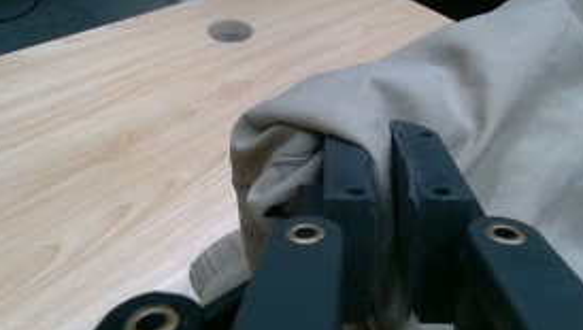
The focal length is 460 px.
If I'm looking through this camera, how far away is the fabric at (541, 124) (cm)?
14.6 cm
which is deeper the point at (469, 207) or the point at (79, 92)
The point at (79, 92)
Depth estimate for the point at (158, 228), please. (Unit: cm)
32.7 cm
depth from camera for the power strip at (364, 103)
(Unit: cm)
Power strip not found
